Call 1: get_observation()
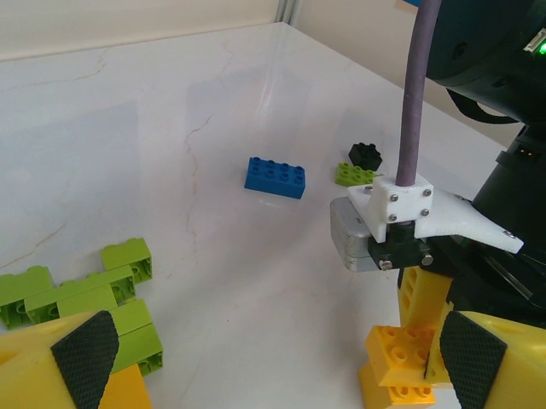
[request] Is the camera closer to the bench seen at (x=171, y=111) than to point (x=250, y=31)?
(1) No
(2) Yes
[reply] (2)
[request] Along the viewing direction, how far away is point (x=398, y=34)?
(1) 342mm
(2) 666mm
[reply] (2)
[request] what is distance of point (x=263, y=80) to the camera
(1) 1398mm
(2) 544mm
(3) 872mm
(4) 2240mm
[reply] (2)
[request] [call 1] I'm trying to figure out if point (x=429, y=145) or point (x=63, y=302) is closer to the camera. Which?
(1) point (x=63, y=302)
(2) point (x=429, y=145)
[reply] (1)
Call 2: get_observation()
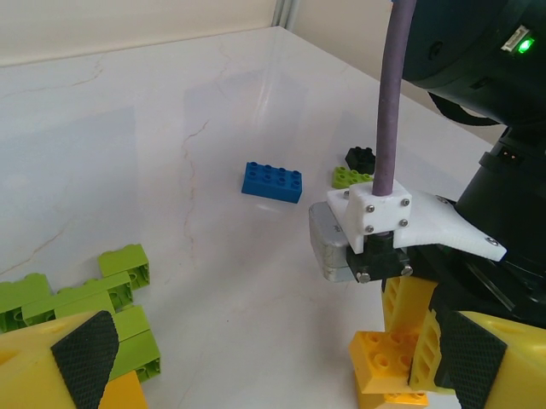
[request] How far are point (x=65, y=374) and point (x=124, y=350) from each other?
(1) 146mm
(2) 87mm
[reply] (1)
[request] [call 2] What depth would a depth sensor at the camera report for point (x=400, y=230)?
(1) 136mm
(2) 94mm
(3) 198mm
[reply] (1)
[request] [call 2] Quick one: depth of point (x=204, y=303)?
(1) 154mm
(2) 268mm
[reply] (2)
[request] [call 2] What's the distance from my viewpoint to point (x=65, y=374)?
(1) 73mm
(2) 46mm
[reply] (1)
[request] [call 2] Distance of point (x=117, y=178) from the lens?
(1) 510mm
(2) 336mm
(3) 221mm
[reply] (2)
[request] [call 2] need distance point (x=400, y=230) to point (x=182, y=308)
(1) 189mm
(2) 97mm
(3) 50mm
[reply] (1)
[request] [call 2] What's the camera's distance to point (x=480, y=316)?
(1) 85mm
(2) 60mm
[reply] (1)
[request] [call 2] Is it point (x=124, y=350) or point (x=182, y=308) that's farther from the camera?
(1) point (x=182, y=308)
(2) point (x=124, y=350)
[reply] (1)
